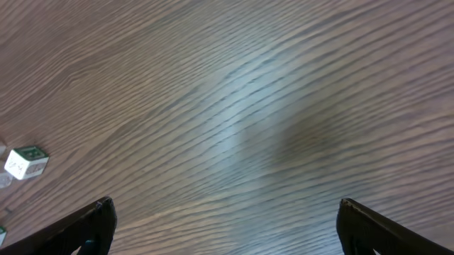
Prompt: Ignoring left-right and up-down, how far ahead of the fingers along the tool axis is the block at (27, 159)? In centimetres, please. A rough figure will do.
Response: 17 centimetres

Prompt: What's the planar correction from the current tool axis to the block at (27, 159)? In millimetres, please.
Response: Left by 254 millimetres and down by 88 millimetres

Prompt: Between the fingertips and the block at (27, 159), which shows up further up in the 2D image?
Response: The block at (27, 159)

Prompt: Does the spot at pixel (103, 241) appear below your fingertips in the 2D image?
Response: Yes

